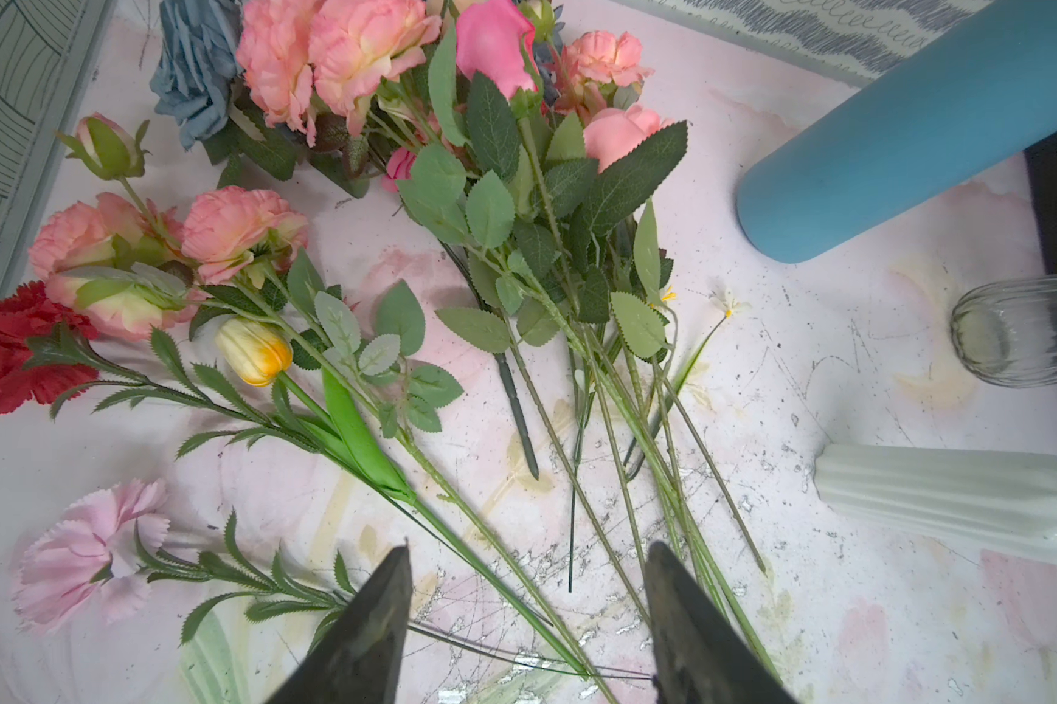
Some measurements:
Laying a cloth over one half of the frame, left or right, which half leaves the yellow bud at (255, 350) covered?
left
Turn the picture a full 360 degrees. Is the pale pink carnation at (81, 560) now to the right or left of the yellow bud?
left
